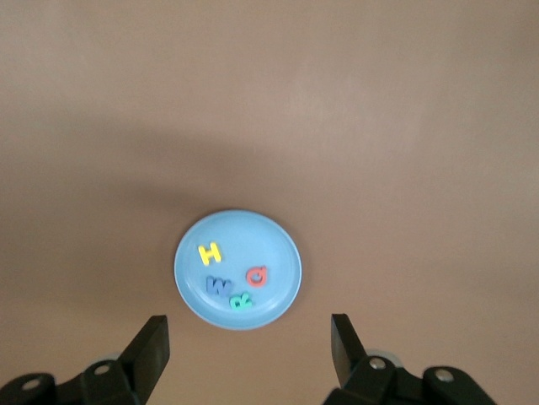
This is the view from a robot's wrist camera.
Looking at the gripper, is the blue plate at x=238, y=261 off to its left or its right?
Left!
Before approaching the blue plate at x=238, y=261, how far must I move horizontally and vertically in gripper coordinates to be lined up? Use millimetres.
Shift 38 mm to the left and 74 mm down.
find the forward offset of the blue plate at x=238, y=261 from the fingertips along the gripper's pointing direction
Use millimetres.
Something like 350 mm.
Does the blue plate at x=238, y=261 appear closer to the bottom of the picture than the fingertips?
No.
